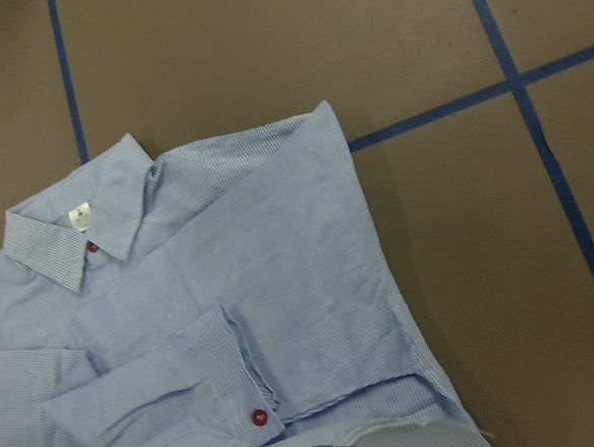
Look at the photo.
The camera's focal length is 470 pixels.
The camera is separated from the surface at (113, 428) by 0.419m.
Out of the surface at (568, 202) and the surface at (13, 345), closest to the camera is the surface at (568, 202).
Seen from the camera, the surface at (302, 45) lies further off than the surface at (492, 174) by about 0.059m.
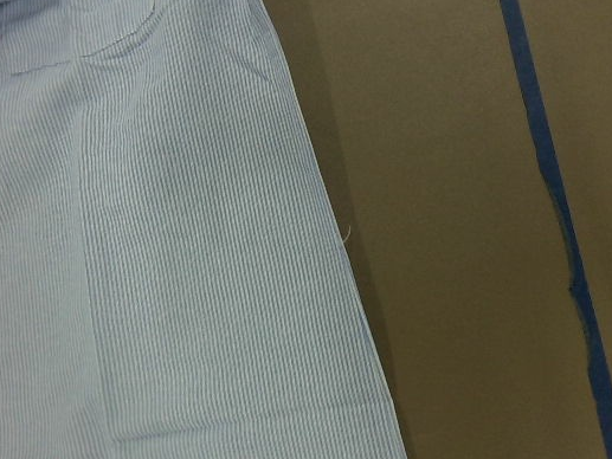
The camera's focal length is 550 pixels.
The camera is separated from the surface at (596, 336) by 0.271m.
